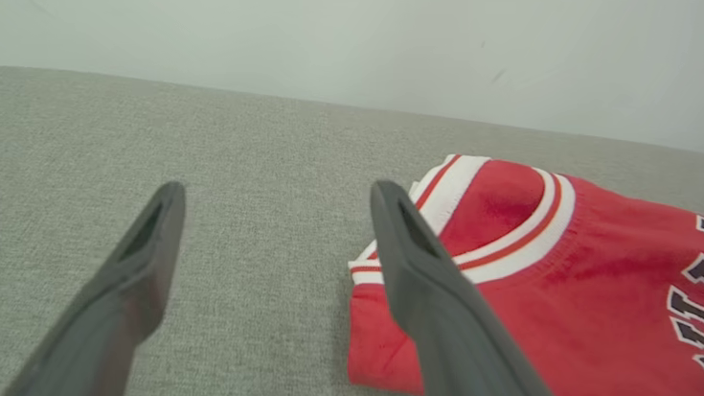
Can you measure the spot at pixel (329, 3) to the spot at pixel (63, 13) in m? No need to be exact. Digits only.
0.31
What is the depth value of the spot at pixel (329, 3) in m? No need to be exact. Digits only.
0.52
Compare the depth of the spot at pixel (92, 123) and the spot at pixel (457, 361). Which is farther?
spot at pixel (92, 123)
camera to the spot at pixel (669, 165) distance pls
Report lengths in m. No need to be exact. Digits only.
0.45
